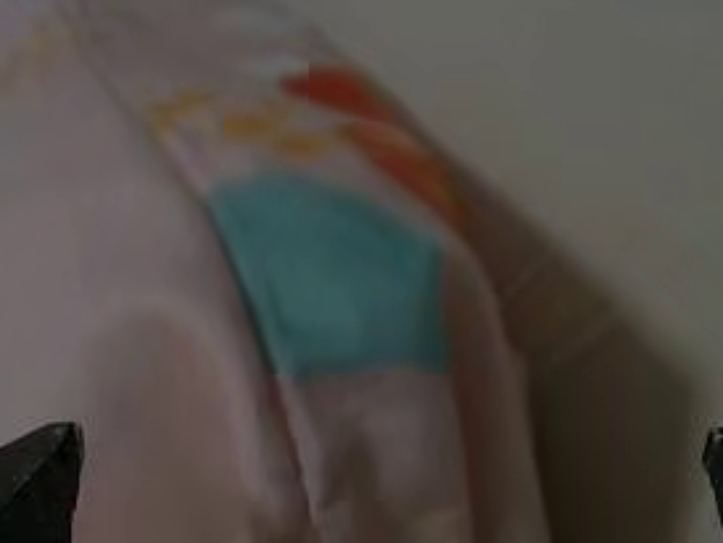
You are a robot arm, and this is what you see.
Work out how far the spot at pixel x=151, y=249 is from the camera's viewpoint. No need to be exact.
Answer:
0.17 metres
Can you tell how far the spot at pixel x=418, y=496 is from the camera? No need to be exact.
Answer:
0.13 metres
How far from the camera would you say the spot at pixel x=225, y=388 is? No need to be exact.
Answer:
0.14 metres
